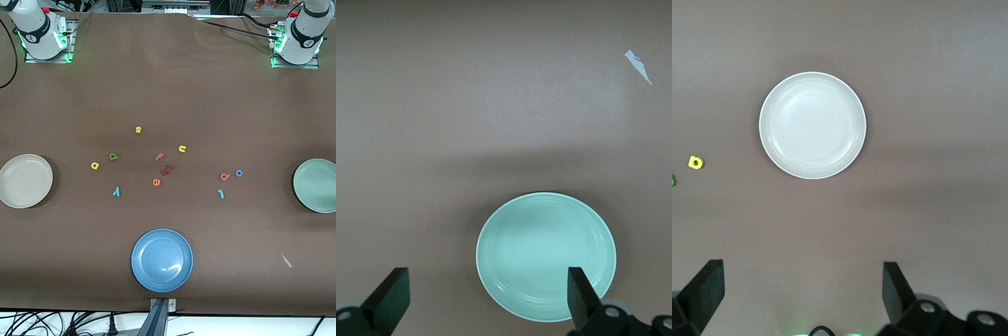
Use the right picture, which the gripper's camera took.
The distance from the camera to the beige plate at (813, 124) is 516mm.
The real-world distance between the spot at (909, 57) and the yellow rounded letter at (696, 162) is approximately 458mm.
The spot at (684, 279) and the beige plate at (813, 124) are 461mm apart.
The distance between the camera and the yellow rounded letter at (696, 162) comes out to 526mm.
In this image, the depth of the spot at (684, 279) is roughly 593mm.
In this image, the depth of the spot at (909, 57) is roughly 503mm.
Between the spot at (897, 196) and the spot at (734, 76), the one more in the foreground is the spot at (734, 76).
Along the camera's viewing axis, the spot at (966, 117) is 539mm out.
